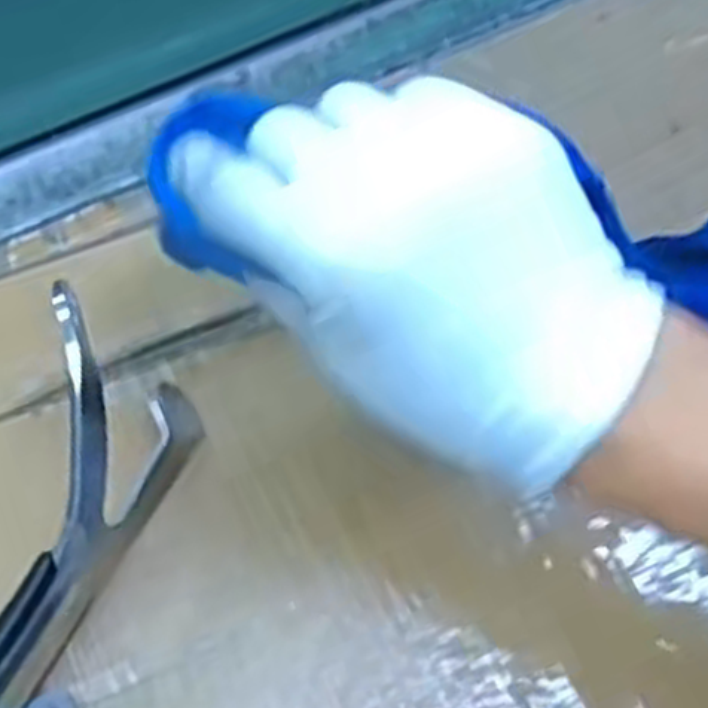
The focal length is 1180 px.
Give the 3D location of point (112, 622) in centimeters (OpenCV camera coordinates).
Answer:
(-7.9, 8.7, 38.7)

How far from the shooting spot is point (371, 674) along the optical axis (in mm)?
391

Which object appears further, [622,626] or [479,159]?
[622,626]

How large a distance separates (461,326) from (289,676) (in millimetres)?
150

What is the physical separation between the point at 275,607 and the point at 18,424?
110 mm

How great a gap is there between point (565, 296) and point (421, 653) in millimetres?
147

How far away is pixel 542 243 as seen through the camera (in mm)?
306

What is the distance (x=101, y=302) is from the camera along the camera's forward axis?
1.421 ft

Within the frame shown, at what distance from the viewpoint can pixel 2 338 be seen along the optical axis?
417 millimetres

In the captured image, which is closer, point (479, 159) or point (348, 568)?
point (479, 159)

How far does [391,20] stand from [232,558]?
24.4 cm

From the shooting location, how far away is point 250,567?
40.1 centimetres

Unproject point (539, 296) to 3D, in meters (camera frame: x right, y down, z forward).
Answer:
(0.046, -0.015, 0.302)

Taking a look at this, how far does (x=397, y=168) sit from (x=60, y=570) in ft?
0.503

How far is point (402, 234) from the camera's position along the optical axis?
0.292 metres

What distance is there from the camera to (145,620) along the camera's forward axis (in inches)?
15.31

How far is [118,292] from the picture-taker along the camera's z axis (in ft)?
1.430

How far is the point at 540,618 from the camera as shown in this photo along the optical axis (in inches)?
15.91

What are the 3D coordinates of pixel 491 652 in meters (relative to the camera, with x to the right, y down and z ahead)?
(0.044, 0.096, 0.399)

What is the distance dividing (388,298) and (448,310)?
15 millimetres

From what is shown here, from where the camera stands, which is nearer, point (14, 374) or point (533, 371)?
point (533, 371)
